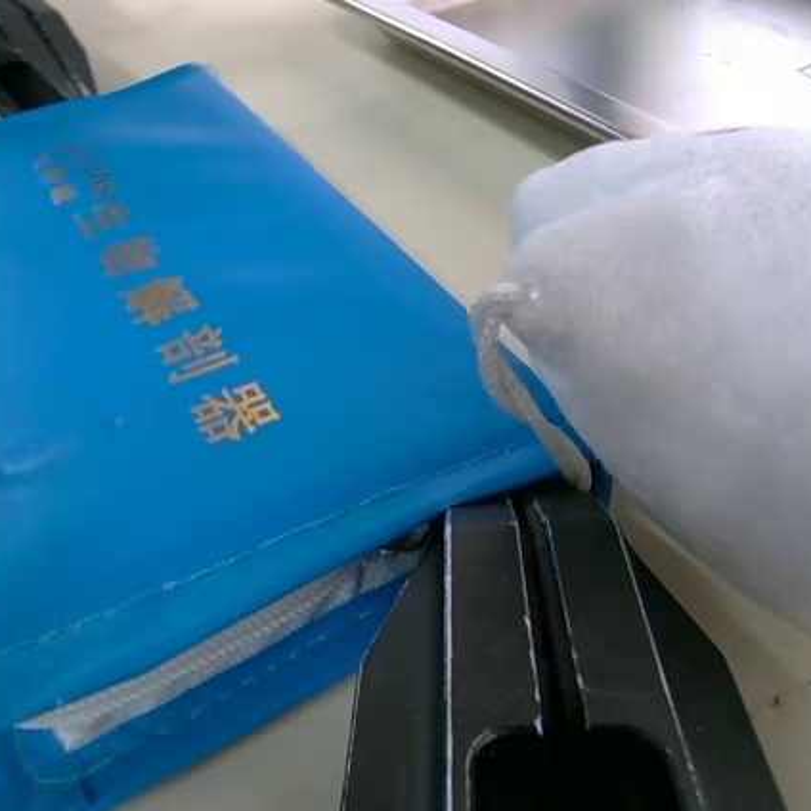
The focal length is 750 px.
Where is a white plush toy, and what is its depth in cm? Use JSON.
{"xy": [781, 366], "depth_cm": 6.3}
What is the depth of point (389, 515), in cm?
8.7
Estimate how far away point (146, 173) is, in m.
0.162
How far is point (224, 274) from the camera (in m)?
0.132
